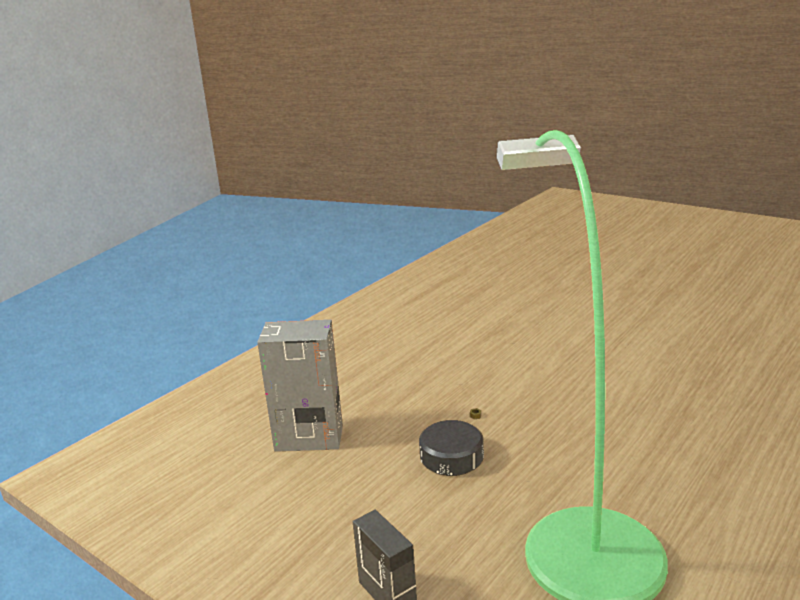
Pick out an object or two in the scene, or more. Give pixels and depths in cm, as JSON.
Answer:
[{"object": "can", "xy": [451, 447], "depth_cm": 96.5}]

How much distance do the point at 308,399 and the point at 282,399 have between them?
0.035m

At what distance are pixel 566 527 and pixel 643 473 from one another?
165 mm

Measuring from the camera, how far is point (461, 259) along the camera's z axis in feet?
5.444

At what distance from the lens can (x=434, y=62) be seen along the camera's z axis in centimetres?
387.4

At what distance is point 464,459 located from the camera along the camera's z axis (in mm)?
955

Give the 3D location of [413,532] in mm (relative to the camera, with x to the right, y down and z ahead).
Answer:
(16, 272, 876)

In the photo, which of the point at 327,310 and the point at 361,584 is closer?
the point at 361,584

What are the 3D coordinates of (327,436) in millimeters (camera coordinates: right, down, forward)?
(-99, 187, 1026)

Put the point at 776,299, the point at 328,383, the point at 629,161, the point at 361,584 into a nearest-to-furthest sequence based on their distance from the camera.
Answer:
the point at 361,584 → the point at 328,383 → the point at 776,299 → the point at 629,161

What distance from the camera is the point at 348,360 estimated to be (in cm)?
126.6

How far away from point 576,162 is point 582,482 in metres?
0.422

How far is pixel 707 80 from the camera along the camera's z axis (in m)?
3.429

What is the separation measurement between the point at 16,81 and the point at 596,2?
2.626m

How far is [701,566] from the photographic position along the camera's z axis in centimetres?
80.3

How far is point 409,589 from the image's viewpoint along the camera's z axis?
0.755 meters

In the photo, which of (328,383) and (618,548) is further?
(328,383)

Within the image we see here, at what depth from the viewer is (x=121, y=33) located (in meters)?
3.813
